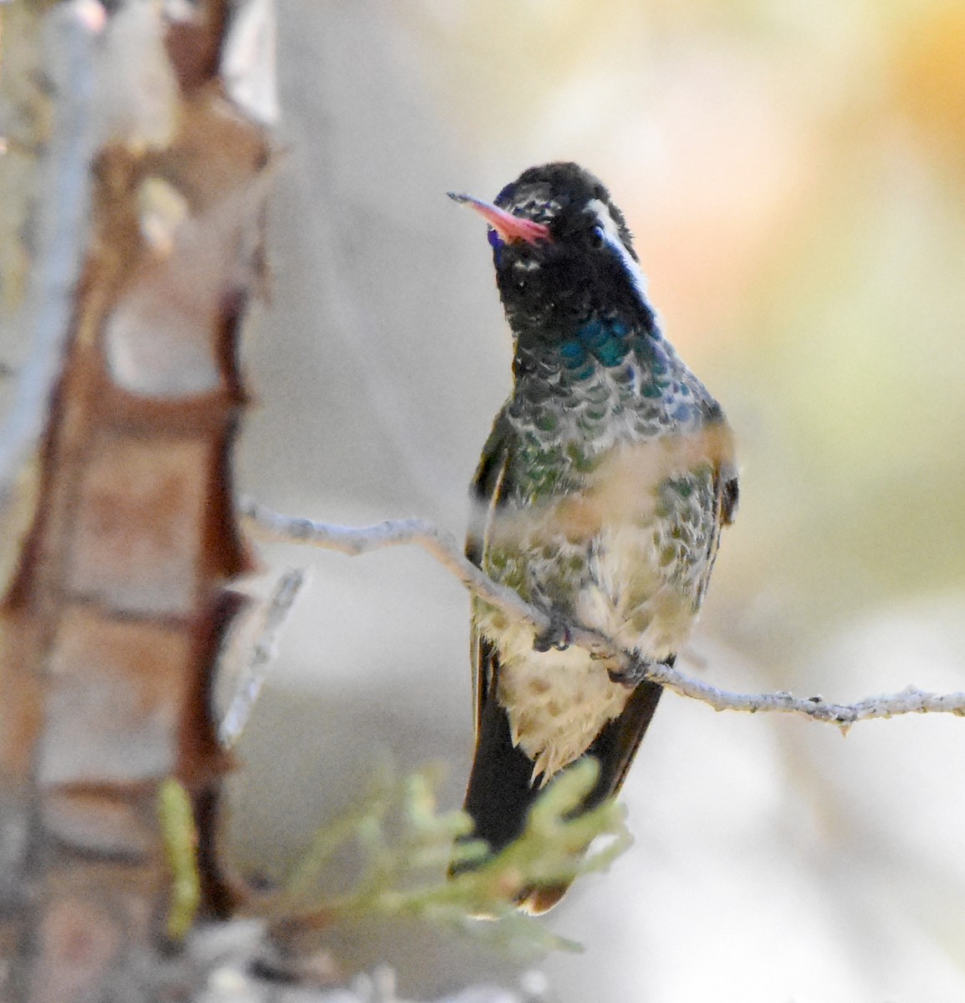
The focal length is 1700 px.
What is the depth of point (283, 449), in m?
0.216
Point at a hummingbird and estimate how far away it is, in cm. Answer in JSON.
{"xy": [584, 503], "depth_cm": 23.4}
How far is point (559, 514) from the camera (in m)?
0.235
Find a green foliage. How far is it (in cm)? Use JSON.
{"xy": [431, 849], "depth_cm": 18.4}
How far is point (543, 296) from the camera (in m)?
0.231
